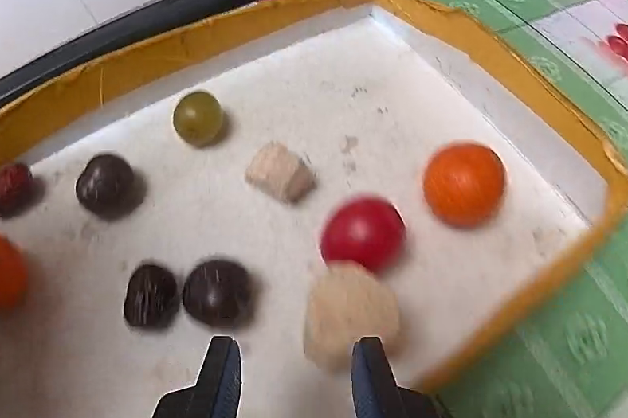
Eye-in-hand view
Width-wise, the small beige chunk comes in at 28 mm.
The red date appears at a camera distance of 201 mm.
